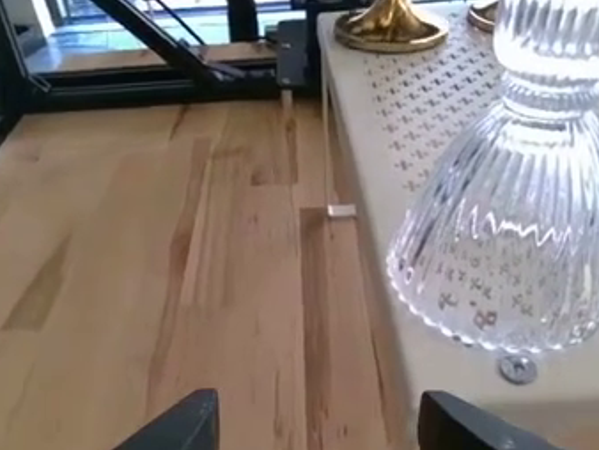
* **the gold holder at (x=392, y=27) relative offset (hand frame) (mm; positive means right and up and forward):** (54, 93, 260)
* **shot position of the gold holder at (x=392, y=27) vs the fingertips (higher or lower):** higher
